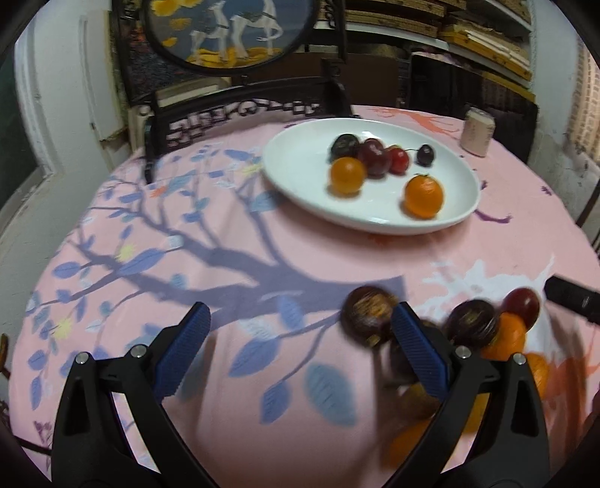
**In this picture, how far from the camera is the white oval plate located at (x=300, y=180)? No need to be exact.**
The depth is 0.25 metres.

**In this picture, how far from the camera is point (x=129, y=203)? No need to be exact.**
The depth is 0.26 metres.

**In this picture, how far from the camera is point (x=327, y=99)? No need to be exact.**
The depth is 0.40 metres.

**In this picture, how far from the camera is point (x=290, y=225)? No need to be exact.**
The depth is 0.21 metres.

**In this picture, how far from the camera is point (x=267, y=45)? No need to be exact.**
The depth is 0.29 metres.

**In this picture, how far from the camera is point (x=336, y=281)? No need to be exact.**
The depth is 0.17 metres.

